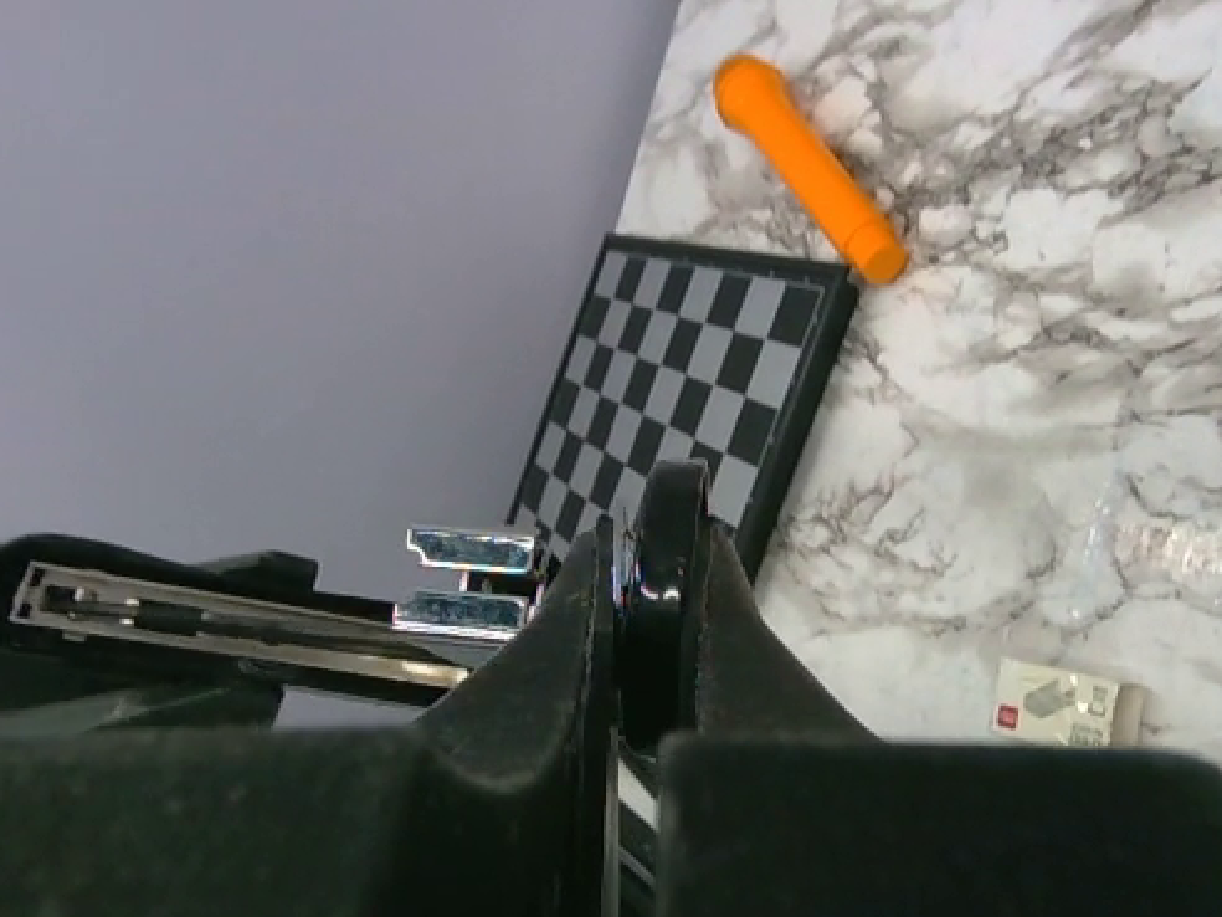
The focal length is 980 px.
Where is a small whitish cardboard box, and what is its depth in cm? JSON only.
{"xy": [1056, 707], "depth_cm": 36.7}
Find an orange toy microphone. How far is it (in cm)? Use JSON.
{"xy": [753, 98], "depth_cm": 62.0}
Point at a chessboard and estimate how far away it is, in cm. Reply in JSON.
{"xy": [704, 351], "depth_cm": 62.6}
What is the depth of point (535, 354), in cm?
83.2
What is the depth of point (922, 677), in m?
0.443
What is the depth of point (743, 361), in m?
0.587
